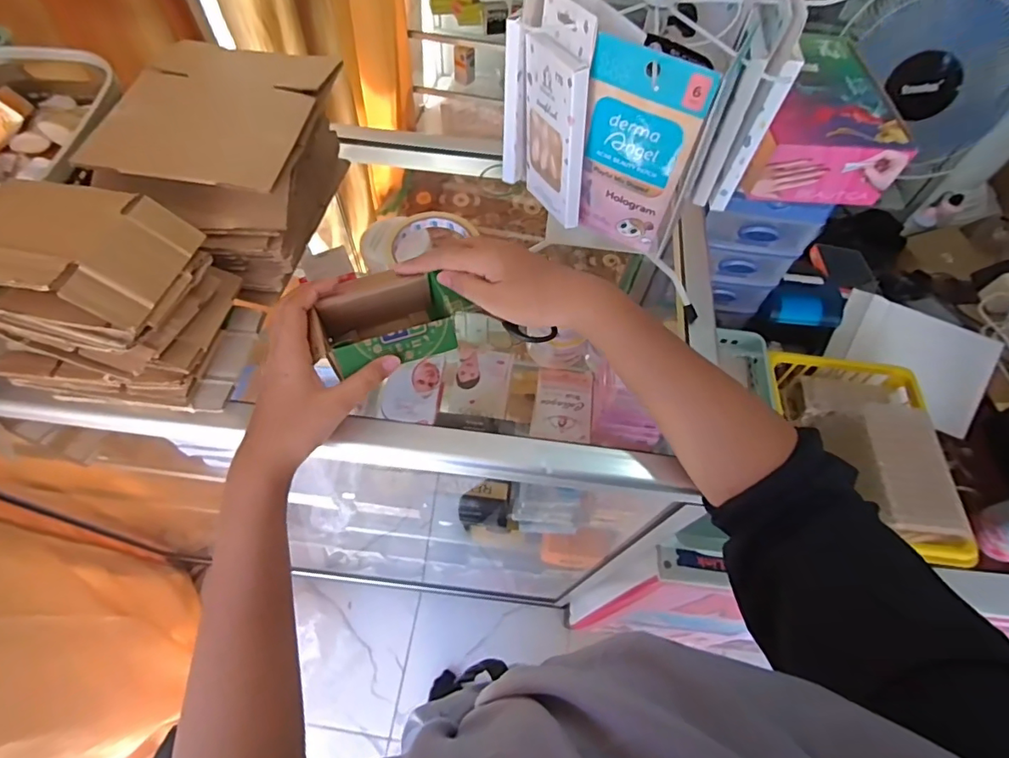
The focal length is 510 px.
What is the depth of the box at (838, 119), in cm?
56.9
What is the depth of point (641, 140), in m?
0.36
